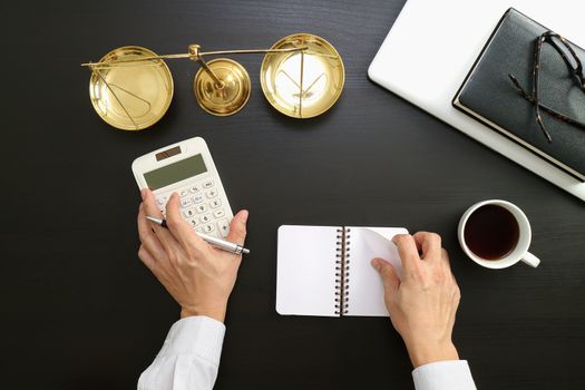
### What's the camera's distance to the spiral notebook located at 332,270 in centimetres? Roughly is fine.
Roughly 70 centimetres

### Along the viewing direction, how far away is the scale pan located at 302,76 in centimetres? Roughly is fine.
Roughly 66 centimetres

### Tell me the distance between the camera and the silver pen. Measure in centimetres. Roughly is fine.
Roughly 68 centimetres

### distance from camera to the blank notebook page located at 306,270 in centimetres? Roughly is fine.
Roughly 70 centimetres

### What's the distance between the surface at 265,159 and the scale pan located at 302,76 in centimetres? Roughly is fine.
Roughly 11 centimetres

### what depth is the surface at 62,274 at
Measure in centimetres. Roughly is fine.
Roughly 71 centimetres

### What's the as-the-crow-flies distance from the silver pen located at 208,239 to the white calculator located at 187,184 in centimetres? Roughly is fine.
Roughly 7 centimetres

